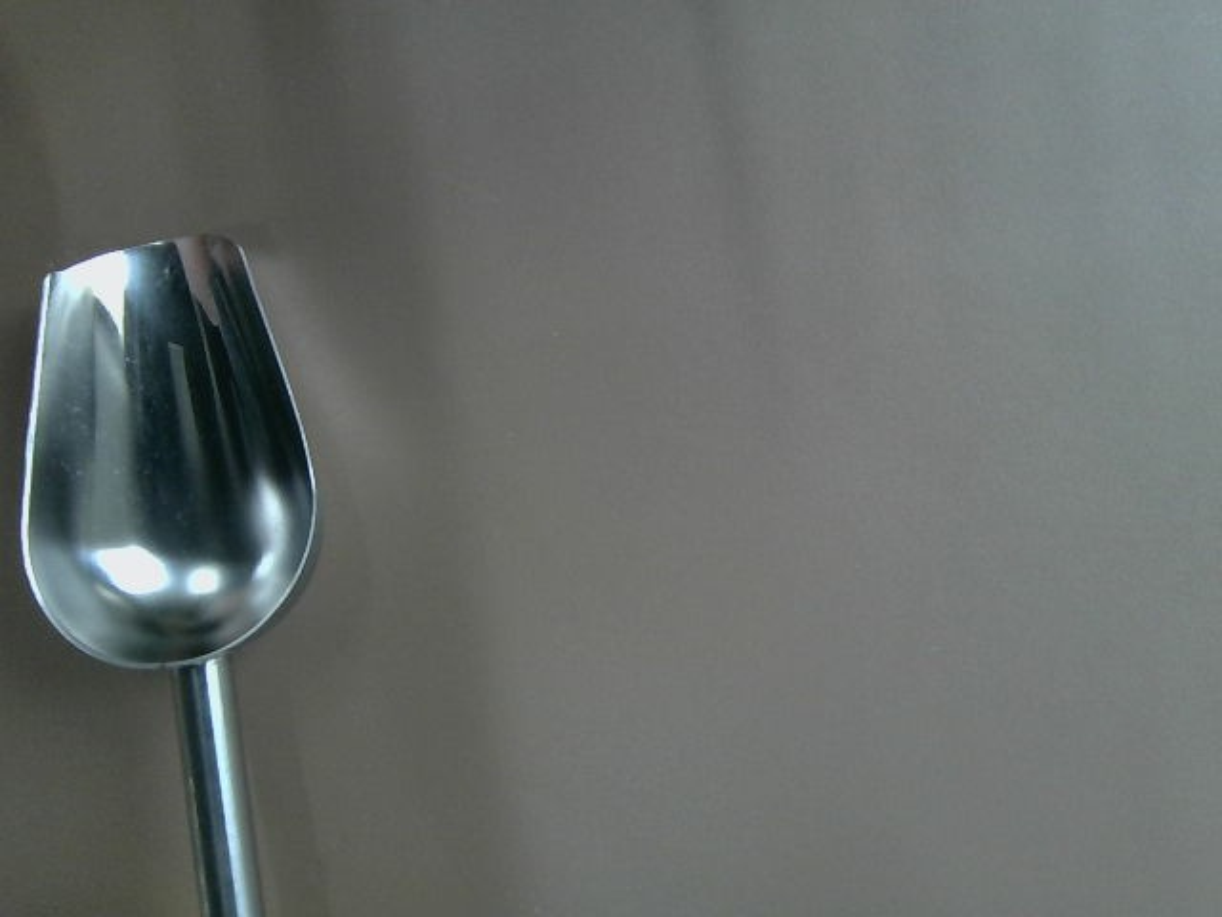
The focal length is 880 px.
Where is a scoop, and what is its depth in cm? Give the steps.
Pixel: (167, 505)
Edges: (29, 575), (302, 575)
Span in the image = 302 − 29 = 273 px
Physical span ≈ 8.7 cm
Depth = focal length × physical span / span in the image = 880 × 8.7 / 273 = 28.0 cm
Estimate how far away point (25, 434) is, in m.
0.322
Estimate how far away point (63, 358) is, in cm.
30.2
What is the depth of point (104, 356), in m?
0.304
